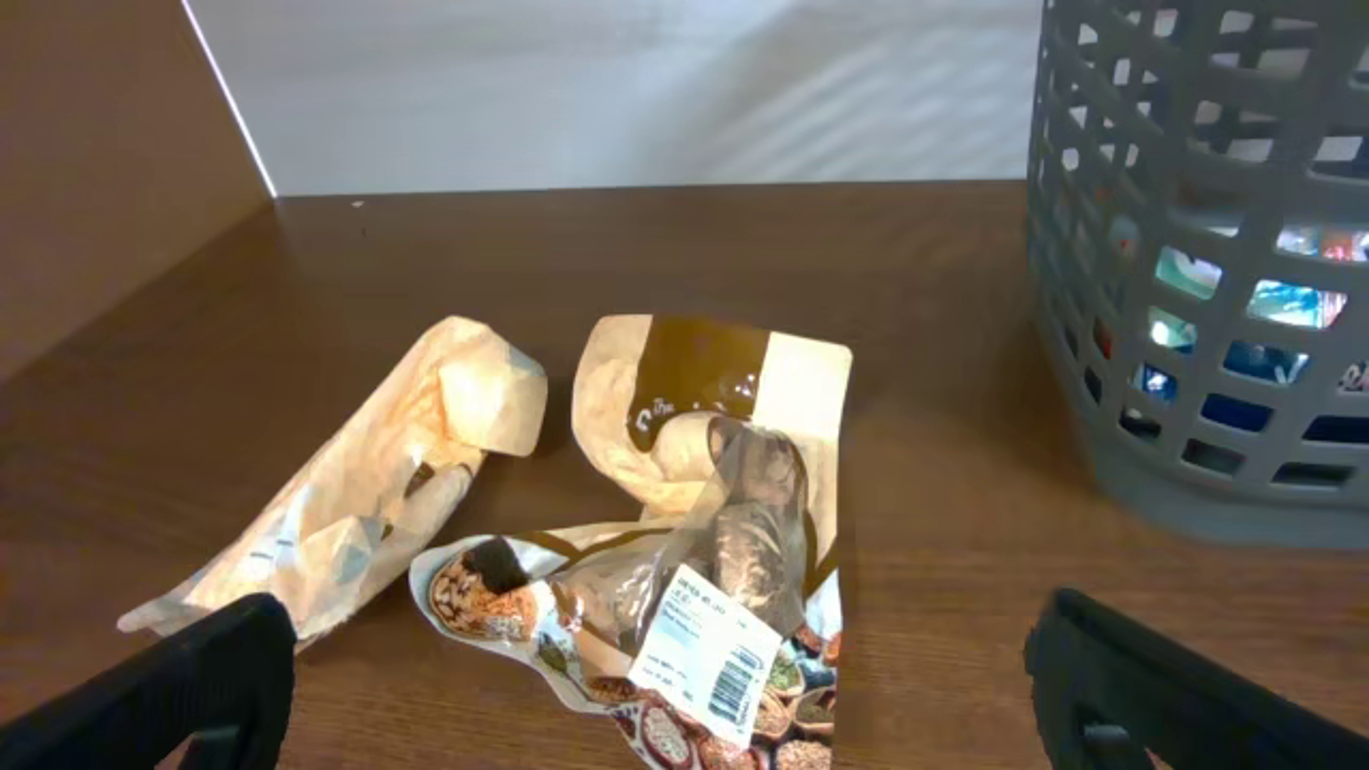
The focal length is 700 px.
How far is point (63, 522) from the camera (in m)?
0.348
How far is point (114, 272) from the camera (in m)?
0.539
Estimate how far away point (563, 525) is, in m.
0.317
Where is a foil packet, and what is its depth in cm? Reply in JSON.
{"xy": [450, 416], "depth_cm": 33.4}
